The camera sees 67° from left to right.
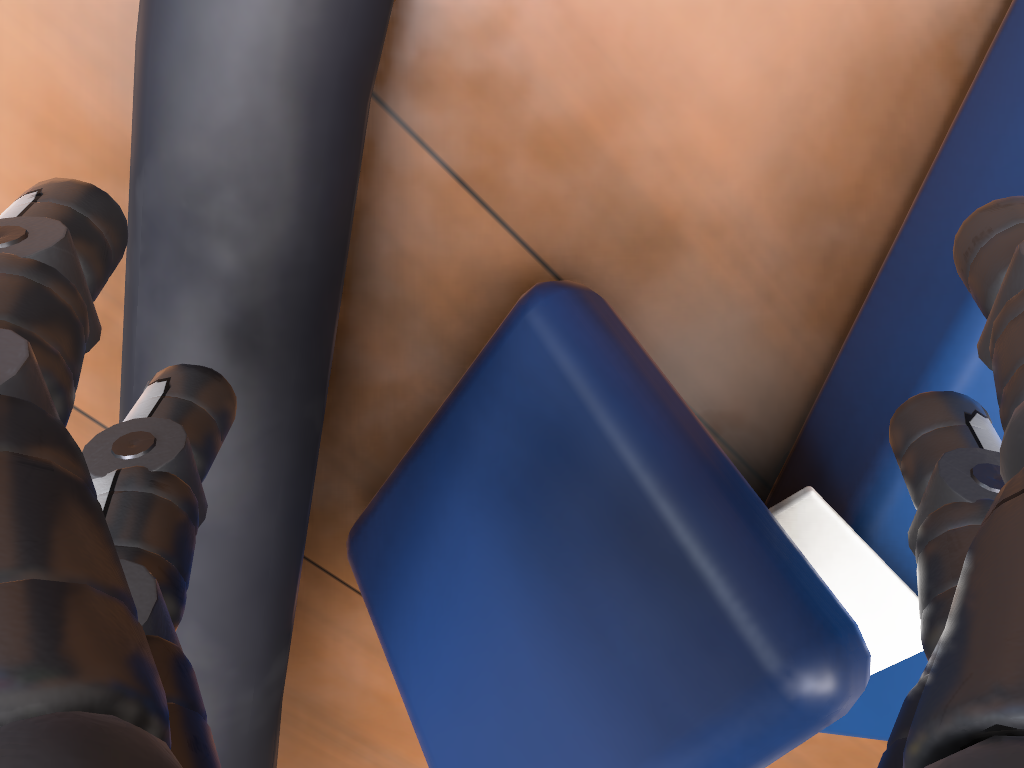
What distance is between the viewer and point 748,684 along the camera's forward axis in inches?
5.61

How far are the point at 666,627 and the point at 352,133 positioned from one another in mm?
124

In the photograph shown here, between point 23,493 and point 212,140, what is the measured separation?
0.364 ft

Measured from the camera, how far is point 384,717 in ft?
1.090

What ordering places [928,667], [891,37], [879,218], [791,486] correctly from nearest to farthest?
[928,667]
[891,37]
[879,218]
[791,486]

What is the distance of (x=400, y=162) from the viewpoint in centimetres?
19.8

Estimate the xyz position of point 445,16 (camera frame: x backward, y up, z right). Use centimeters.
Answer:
(-17.9, 8.5, -1.5)

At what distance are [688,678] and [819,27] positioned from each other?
147mm

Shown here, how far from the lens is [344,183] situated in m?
0.173

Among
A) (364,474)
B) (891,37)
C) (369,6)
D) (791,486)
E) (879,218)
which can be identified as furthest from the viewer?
(364,474)

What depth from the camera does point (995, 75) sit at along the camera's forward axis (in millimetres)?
172

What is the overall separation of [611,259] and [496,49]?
0.062m

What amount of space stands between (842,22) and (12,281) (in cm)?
17.6

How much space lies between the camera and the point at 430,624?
20.8 centimetres

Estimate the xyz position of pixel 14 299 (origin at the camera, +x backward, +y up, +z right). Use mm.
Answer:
(-88, 10, -57)

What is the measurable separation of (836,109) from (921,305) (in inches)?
2.04

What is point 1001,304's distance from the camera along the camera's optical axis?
10.5cm

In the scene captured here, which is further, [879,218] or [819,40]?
[879,218]

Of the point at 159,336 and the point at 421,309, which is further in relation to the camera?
the point at 421,309

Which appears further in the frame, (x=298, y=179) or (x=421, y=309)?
(x=421, y=309)

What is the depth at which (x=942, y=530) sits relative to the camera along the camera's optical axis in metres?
0.115

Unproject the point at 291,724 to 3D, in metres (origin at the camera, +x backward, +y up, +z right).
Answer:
(-0.336, -0.148, -0.096)

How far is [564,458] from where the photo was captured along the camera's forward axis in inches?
7.05
